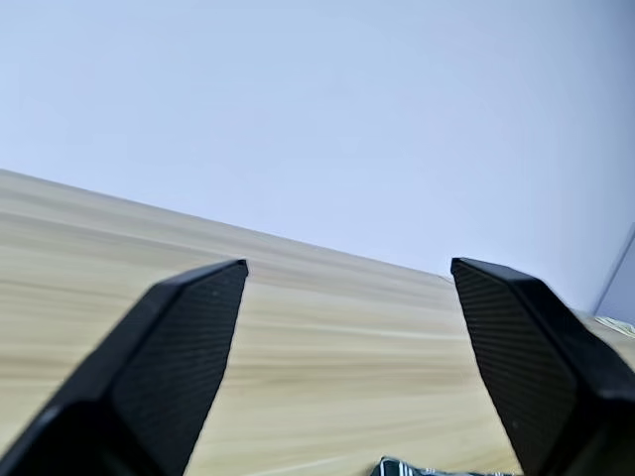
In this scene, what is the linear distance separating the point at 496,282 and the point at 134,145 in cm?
63.4

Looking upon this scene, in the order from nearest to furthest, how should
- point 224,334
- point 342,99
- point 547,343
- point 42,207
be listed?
point 547,343 < point 224,334 < point 42,207 < point 342,99

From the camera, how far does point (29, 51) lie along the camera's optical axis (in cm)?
44.5

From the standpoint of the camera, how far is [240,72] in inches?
21.66

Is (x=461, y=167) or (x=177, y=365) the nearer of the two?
(x=177, y=365)

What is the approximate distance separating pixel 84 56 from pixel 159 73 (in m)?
0.107

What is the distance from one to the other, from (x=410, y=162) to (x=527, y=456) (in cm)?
76.3

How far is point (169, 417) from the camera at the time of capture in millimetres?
58

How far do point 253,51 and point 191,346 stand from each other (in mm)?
626

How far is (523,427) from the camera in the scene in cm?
6.3

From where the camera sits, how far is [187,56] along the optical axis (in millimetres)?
515

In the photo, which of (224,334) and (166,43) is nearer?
(224,334)

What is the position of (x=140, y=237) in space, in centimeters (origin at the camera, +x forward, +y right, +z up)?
(47.9, -29.3, 2.7)

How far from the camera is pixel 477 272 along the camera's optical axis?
80mm

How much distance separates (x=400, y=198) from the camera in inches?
30.62

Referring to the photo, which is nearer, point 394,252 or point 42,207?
point 42,207

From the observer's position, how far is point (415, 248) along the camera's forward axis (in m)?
0.854

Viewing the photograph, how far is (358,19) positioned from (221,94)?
0.312 meters

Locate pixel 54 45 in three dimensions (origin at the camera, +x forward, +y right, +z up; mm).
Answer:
(452, -417, 324)

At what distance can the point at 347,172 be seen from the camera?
0.700 m

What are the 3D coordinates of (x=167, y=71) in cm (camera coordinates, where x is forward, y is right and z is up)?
(51.3, -26.9, 31.2)

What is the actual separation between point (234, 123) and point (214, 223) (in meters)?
0.203

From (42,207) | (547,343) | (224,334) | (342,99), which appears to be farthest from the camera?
(342,99)
